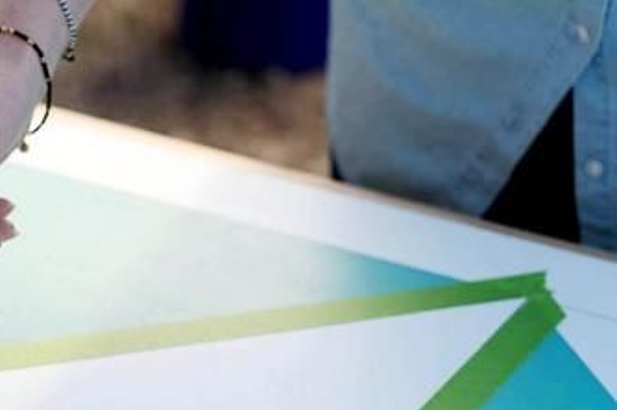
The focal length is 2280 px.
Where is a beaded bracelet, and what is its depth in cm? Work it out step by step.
Position in the image: (39, 56)
Endpoints: (4, 26), (47, 120)
Size in the image = √((47 - 4)² + (120 - 26)²) = 103 px
True size ≈ 5.6 cm
Distance = focal length · true size / size in the image = 2280 · 5.6 / 103 = 124.0 cm
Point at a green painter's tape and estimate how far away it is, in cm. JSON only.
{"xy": [246, 324], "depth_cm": 122.5}
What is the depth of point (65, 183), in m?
1.34
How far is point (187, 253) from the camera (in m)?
1.28
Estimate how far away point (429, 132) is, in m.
1.37
